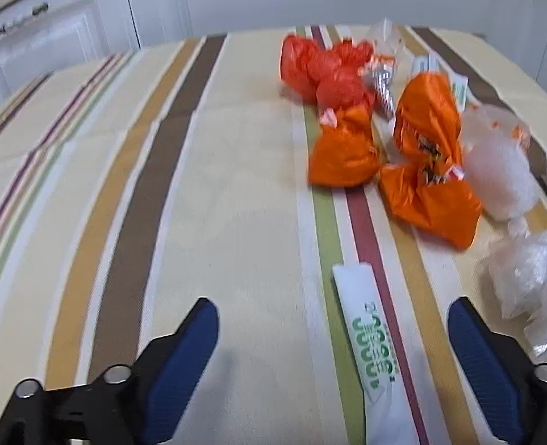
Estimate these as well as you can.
the spot at column 338, row 290 camera distance	16 cm.
the spot at column 69, row 98/the spot at column 246, row 226 farther from lens	The spot at column 69, row 98.
the spot at column 195, row 64 distance from lens	38 cm.
the spot at column 525, row 82 observed depth	29 cm.
camera range to the spot at column 143, row 267	20 cm.
depth reading for the spot at column 100, row 47	51 cm.
direct distance the spot at column 69, row 98–the spot at column 525, row 82	56 cm.
dist the spot at column 195, row 64 to the spot at column 100, row 47	27 cm.
